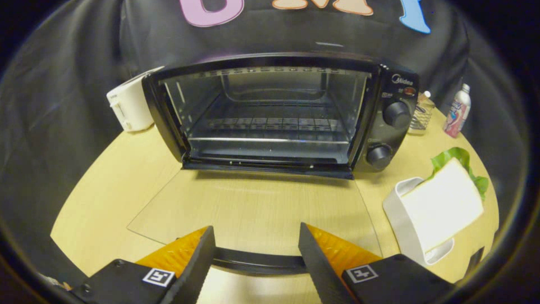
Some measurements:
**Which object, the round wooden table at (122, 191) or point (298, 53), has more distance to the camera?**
The round wooden table at (122, 191), it's more distant.

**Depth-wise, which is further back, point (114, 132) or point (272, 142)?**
Looks like point (114, 132).

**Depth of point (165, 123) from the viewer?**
About 0.224 metres.

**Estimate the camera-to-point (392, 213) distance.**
The depth is 0.195 metres.

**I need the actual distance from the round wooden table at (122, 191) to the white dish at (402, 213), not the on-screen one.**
It comes to 0.454 metres.

